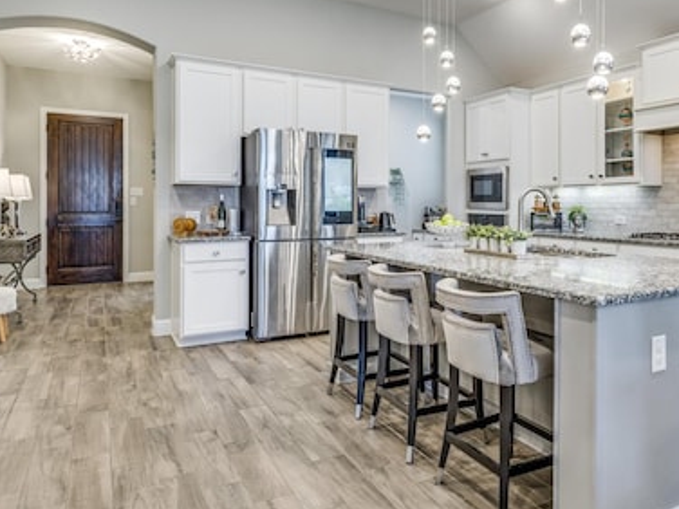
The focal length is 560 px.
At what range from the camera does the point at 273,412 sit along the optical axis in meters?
3.47

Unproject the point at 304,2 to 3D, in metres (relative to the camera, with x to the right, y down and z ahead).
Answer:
(-0.35, -2.64, 5.77)

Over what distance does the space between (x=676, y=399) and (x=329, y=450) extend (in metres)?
1.65

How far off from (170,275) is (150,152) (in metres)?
4.10

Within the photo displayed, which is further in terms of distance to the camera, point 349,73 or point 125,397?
point 349,73

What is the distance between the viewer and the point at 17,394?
4007 millimetres

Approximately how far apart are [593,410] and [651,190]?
3989 millimetres

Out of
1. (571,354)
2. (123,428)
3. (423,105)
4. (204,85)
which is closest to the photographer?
(571,354)

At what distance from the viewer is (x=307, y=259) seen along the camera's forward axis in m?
5.24

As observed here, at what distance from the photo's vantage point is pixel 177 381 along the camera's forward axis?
4.15m

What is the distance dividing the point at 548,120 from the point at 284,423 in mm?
4272

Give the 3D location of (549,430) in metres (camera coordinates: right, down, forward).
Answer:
(0.98, 0.81, 2.54)

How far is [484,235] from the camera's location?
319 cm

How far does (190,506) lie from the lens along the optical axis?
8.20 ft

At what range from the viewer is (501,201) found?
20.1 ft

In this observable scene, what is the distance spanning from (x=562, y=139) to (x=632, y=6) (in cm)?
146

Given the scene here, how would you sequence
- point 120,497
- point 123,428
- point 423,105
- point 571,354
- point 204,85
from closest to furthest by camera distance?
point 571,354
point 120,497
point 123,428
point 204,85
point 423,105

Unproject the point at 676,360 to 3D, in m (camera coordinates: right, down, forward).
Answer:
(1.26, 0.40, 1.95)

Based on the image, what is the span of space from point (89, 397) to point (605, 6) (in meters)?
5.21

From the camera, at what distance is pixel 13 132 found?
831 centimetres

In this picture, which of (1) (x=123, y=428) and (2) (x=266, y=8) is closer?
(1) (x=123, y=428)

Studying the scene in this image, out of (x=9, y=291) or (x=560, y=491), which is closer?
(x=560, y=491)

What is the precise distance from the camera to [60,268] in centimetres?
868
